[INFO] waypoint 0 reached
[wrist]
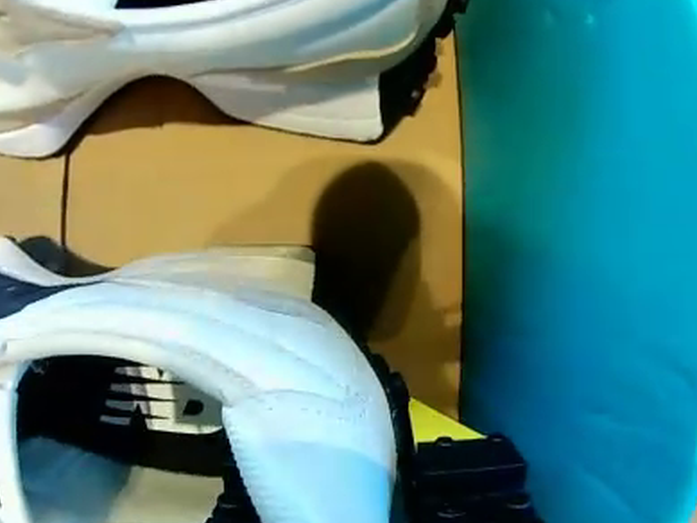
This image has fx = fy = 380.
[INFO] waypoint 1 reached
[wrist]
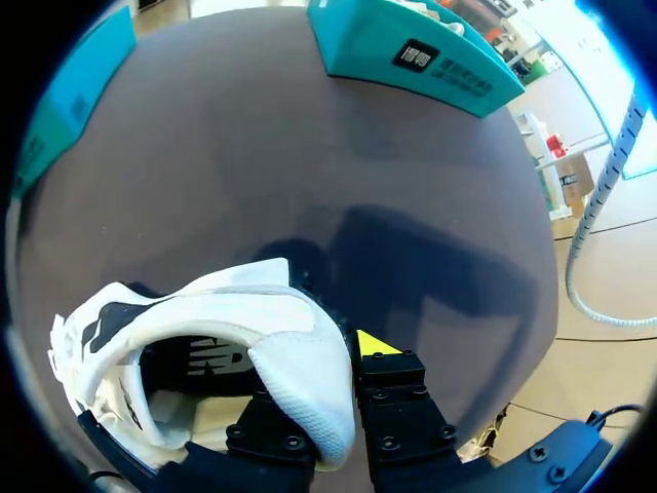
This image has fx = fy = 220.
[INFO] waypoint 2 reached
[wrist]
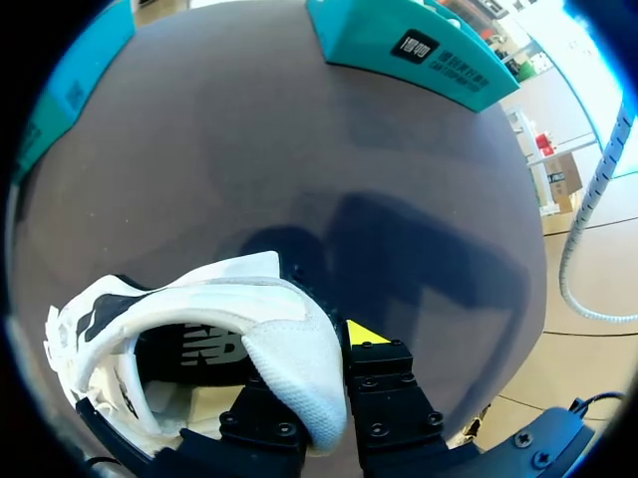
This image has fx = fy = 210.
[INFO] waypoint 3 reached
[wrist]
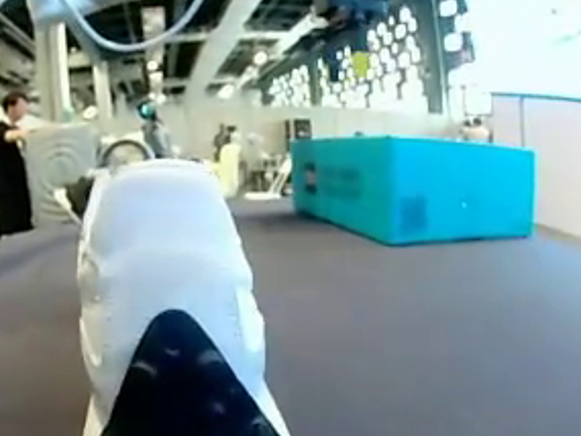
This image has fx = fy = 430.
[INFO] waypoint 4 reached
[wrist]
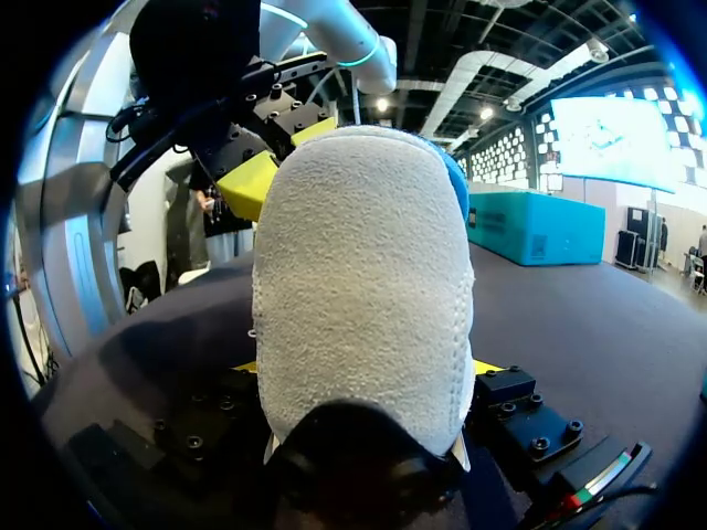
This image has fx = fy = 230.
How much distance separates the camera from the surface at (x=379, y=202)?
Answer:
About 61 mm
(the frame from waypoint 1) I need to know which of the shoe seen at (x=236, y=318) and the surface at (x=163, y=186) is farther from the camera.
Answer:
The surface at (x=163, y=186)
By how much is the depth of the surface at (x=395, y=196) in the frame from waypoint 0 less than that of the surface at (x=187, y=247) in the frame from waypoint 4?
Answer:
1934 mm
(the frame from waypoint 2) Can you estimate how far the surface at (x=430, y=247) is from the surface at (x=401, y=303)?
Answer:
About 71 mm
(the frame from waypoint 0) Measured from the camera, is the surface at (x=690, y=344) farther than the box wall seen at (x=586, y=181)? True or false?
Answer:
False
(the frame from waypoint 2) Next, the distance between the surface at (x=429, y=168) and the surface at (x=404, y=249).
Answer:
About 114 mm
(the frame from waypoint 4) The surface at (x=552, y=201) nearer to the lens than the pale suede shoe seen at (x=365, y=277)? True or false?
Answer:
False
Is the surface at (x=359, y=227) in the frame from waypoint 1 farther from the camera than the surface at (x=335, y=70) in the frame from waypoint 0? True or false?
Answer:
True
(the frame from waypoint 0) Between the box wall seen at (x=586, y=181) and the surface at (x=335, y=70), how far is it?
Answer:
About 87 mm
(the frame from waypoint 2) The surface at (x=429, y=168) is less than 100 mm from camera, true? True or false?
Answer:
False
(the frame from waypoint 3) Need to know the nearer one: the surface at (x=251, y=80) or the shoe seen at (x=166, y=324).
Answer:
The shoe seen at (x=166, y=324)
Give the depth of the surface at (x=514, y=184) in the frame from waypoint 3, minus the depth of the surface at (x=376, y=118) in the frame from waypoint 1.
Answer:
378 mm
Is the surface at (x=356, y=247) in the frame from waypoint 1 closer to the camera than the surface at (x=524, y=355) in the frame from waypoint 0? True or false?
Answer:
False
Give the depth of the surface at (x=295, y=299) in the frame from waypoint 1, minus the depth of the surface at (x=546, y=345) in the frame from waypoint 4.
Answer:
-60 mm
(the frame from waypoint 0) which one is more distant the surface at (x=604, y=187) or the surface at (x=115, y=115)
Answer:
The surface at (x=115, y=115)
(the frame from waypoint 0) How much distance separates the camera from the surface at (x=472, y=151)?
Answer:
About 158 mm
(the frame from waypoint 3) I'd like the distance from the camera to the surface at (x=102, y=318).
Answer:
About 124 mm
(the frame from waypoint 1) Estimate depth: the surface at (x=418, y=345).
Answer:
About 218 mm
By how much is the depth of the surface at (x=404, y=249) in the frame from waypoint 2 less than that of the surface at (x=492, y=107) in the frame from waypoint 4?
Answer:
4161 mm
